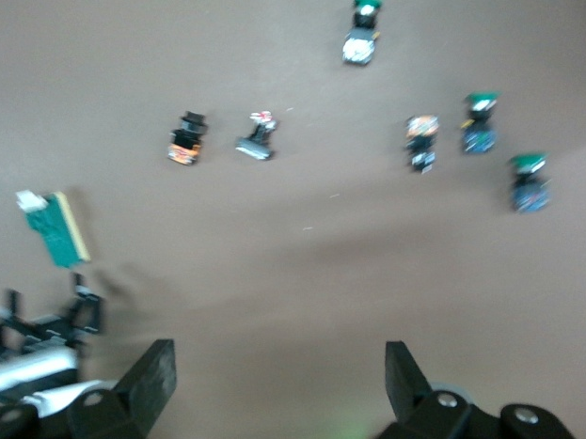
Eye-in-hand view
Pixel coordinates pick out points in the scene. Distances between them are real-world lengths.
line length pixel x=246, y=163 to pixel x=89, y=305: 347 millimeters.
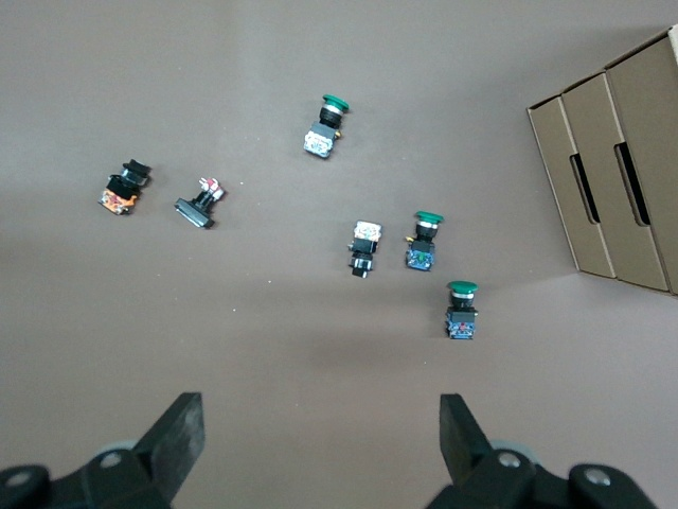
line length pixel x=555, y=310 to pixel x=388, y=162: 321 millimeters.
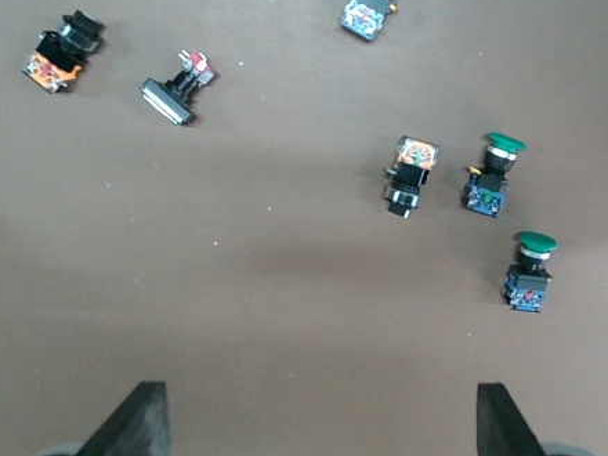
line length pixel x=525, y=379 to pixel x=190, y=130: 451 millimeters.
